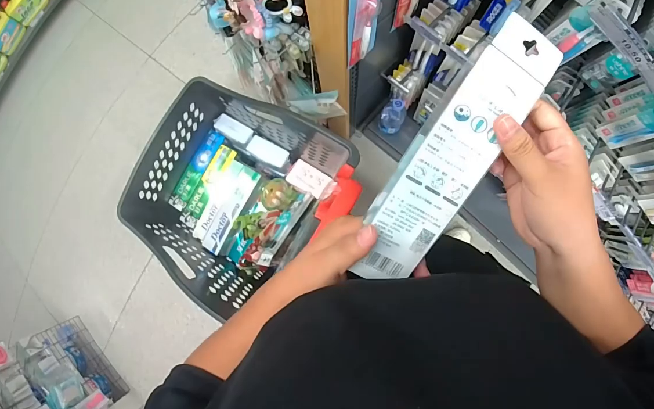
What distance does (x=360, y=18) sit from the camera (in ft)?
1.57

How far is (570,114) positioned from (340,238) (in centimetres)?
69.4

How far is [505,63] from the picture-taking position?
0.20m

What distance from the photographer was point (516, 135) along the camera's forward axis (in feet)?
0.66

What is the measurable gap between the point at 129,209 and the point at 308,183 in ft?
1.50

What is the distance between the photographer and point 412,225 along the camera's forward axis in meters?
0.25

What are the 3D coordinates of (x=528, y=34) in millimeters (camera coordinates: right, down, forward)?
(124, -117, 186)

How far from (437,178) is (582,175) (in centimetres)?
10.4

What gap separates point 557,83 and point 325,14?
0.46 meters

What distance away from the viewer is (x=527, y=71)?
19.4 centimetres

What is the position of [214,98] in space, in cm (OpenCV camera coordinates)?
(-28.9, -27.3, 84.8)

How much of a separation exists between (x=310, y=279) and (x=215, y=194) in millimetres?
726

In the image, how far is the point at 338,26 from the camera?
19.59 inches

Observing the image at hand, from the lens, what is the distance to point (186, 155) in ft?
2.97

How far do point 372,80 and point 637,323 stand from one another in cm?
81.1

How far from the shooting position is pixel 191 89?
2.512ft

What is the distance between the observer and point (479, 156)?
223 millimetres

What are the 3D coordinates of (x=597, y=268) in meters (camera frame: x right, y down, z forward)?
(0.194, 0.041, 0.200)
